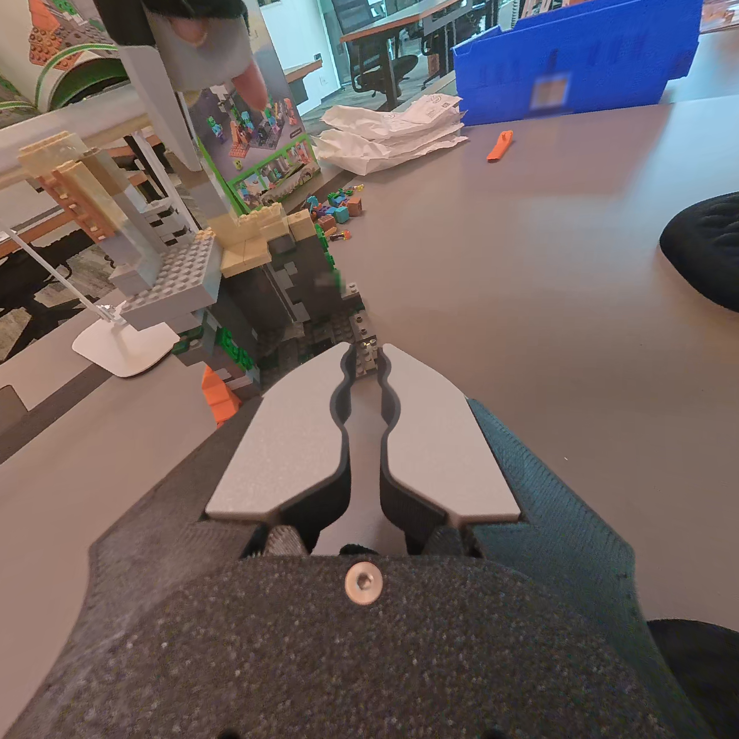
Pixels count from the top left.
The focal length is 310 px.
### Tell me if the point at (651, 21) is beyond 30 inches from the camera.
Nope

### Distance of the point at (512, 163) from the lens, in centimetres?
It's about 38.8 centimetres away.

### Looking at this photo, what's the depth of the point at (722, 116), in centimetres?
33.6 centimetres or so.

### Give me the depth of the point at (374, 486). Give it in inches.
The depth is 6.8 inches.

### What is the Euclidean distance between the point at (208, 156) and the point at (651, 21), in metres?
The distance is about 0.552 metres.

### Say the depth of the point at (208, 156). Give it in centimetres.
Its depth is about 41.3 centimetres.

